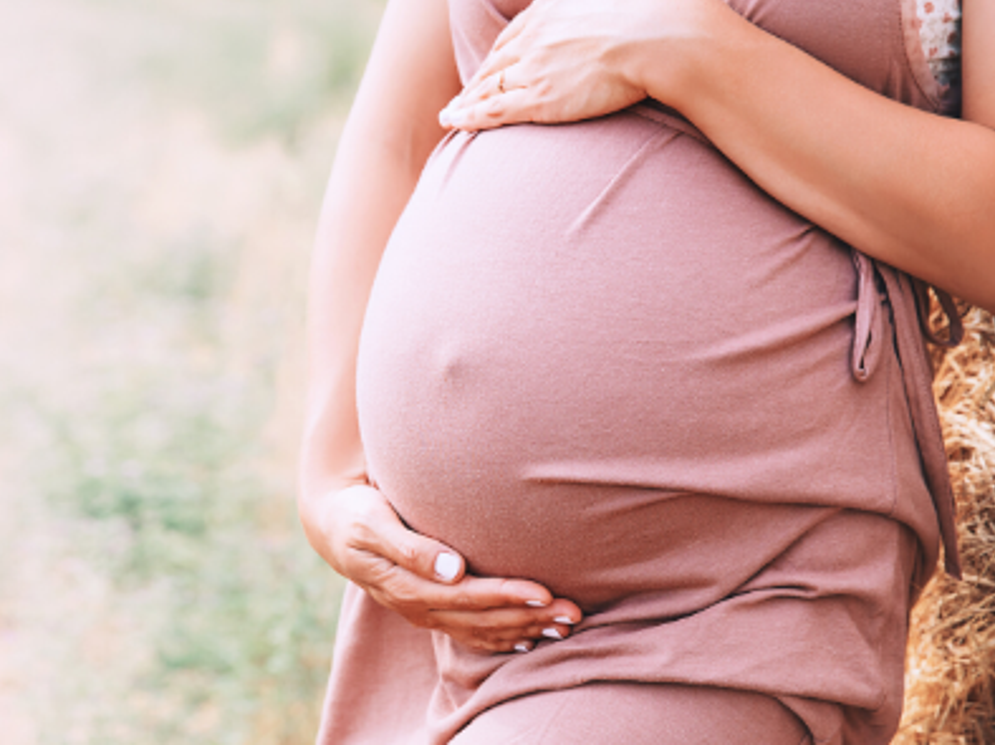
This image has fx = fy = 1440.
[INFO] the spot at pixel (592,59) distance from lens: 801 mm
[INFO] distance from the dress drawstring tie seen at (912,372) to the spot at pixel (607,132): 219 mm
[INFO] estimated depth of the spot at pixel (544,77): 824 mm
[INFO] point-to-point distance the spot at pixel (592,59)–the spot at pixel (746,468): 241 mm
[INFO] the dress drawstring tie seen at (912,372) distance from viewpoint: 809 mm
